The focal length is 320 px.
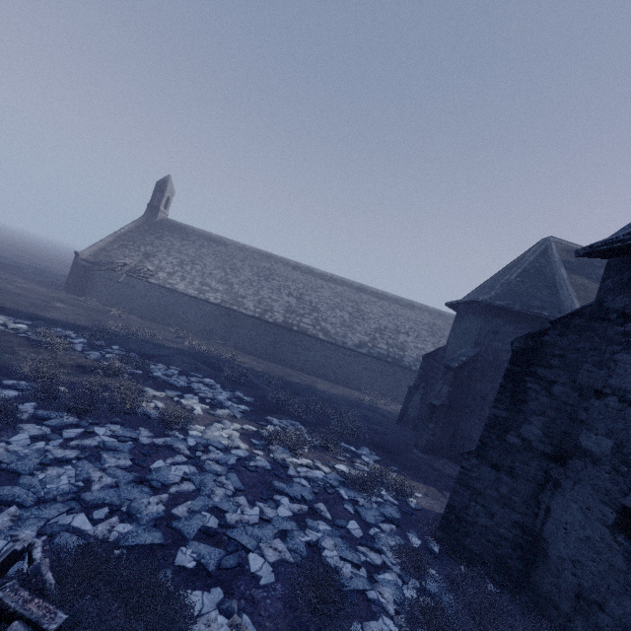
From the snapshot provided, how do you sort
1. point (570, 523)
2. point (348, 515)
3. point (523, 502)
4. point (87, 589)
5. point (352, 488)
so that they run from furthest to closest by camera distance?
1. point (352, 488)
2. point (348, 515)
3. point (523, 502)
4. point (570, 523)
5. point (87, 589)

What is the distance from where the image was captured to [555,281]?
1388 centimetres

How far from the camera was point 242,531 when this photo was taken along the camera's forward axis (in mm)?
5527

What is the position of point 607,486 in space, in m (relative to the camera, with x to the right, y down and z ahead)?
(4.85, 2.84, 5.24)

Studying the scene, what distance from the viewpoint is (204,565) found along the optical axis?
4.62m

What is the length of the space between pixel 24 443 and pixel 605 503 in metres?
10.3

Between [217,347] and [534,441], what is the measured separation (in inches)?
782

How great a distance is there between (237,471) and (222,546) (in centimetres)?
237

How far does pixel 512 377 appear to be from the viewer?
698cm

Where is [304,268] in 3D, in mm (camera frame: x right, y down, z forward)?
(-1130, -4667, 31438)

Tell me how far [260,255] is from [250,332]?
946 centimetres

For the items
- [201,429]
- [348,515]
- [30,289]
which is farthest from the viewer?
[30,289]

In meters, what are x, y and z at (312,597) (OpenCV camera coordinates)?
(-0.05, 4.12, 4.61)

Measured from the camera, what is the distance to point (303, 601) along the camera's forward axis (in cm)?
447

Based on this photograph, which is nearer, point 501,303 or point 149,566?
point 149,566

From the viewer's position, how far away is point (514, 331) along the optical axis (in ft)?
44.8

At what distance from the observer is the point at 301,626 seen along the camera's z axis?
428 centimetres

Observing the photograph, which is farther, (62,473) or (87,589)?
(62,473)

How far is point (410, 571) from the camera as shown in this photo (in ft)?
18.8

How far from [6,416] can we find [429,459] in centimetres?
1364

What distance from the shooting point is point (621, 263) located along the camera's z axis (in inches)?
251

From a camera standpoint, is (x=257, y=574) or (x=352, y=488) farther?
(x=352, y=488)

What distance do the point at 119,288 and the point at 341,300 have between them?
18.5 m
